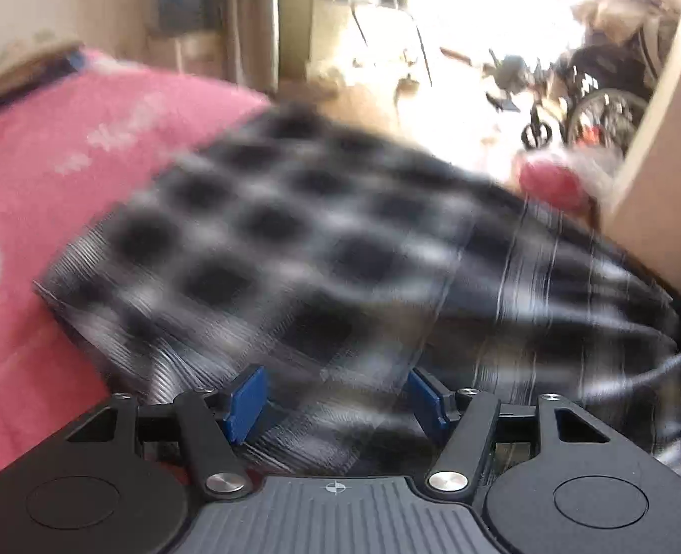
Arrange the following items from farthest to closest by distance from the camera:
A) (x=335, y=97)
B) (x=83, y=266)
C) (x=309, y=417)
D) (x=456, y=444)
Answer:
(x=335, y=97) → (x=83, y=266) → (x=309, y=417) → (x=456, y=444)

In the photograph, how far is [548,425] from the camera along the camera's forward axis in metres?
0.074

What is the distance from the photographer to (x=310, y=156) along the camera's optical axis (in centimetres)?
28.7

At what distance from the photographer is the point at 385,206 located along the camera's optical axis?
25.1 cm

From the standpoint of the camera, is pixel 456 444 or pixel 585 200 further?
pixel 585 200

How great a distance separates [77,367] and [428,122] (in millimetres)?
1609

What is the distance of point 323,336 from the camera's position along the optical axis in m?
0.181

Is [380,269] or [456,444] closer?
[456,444]

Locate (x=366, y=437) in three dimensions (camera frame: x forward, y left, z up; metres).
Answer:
(0.147, -0.011, -0.067)

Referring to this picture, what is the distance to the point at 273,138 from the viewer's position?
0.987 feet

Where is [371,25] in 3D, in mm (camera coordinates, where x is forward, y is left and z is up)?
(1666, -165, 1330)

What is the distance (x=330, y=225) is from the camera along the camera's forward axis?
0.236 meters

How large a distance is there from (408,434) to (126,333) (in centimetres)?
14.4

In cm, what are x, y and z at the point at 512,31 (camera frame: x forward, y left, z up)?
(191.0, -114.0, 162.4)

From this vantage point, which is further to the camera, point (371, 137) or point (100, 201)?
point (371, 137)

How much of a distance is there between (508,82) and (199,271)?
1.706 m

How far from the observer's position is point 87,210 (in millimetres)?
243

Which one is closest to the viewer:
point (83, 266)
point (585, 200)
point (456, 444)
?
point (456, 444)

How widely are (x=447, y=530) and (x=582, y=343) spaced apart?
0.611 feet

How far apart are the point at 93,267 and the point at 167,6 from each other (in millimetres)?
1482

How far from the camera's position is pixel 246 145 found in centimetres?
29.2

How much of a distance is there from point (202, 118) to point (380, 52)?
192.9cm

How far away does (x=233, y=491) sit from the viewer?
2.18 inches
